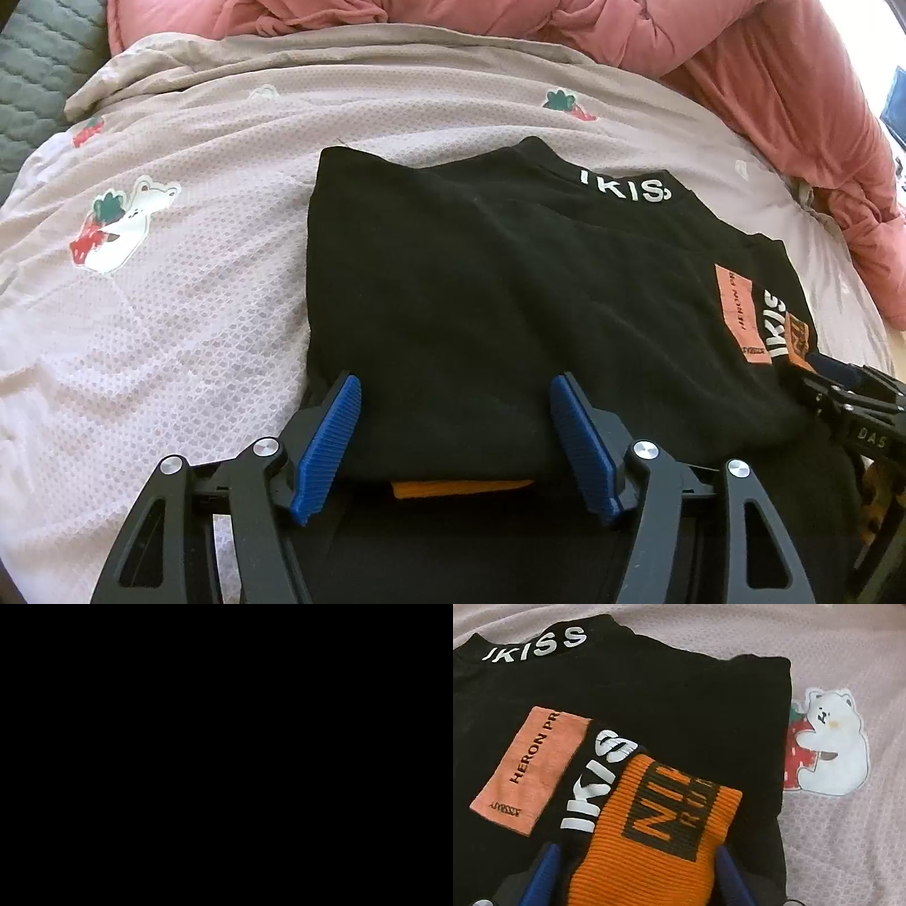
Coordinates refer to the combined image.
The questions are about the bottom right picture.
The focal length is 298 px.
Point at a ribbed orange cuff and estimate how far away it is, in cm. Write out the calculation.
Location: (656, 868)
Opposite edges: (588, 846), (713, 888)
Apparent span = sqrt((713 - 588)**2 + (888 - 846)**2) = 132 px
Physical span ~ 5.0 cm
Depth = focal length * physical span / apparent span = 298 * 5.0 / 132 = 11.3 cm
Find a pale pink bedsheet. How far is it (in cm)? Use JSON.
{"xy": [884, 853], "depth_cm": 11.0}
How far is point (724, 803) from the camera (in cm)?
11.8
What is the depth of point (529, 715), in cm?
16.7
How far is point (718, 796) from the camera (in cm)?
12.0
